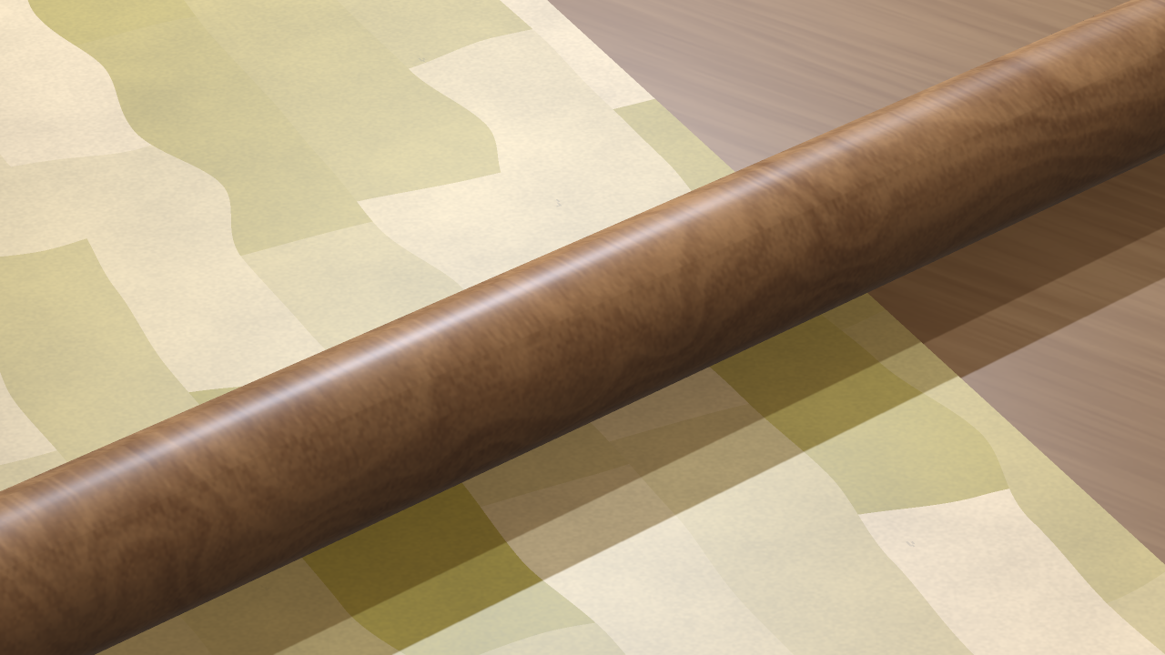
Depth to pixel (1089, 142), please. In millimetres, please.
654

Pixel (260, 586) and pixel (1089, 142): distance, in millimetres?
160

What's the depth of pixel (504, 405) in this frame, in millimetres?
585

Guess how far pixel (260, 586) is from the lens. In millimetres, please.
576

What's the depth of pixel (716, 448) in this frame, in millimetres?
606

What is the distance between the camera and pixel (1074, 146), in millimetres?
652

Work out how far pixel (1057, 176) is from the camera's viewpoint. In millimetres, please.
651

